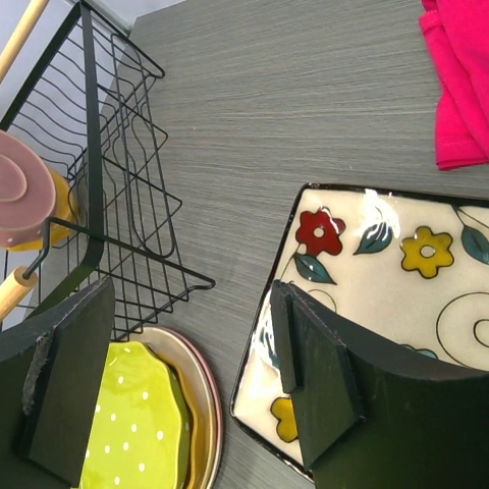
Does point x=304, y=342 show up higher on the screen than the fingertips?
No.
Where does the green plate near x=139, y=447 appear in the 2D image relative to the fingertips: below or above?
In the 2D image, the green plate near x=139, y=447 is below the fingertips.
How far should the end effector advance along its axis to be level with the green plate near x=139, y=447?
Close to 1.4 centimetres.
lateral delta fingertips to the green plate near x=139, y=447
5.7 centimetres to the left to line up with the green plate near x=139, y=447.
